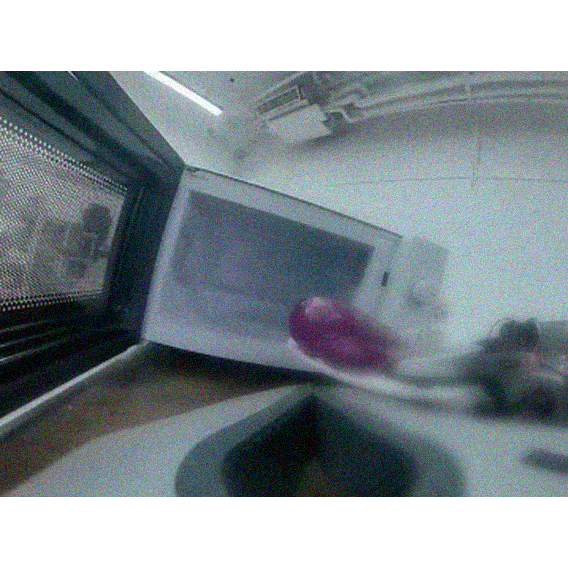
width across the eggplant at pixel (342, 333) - 1.8 in
